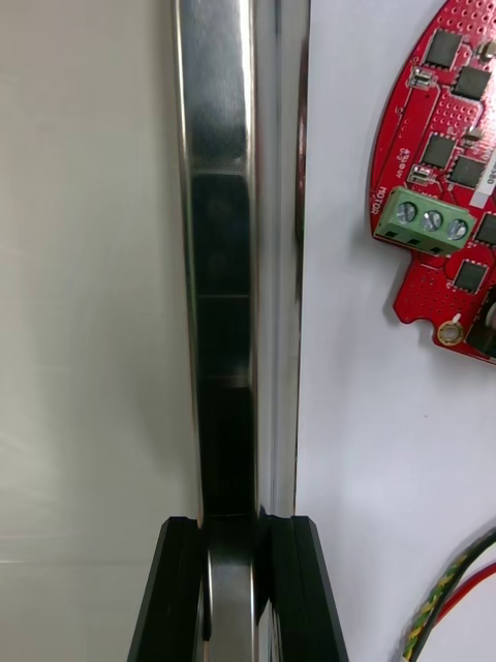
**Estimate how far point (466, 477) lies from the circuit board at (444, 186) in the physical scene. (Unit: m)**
They're about 0.08 m apart.

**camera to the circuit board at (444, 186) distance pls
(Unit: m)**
0.09 m.

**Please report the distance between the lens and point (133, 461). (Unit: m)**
Around 0.11 m.

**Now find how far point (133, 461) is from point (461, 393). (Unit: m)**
I get 0.09 m.

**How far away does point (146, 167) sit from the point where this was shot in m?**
0.09 m, roughly.

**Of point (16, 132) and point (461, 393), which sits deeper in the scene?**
Point (461, 393) is the more distant one.

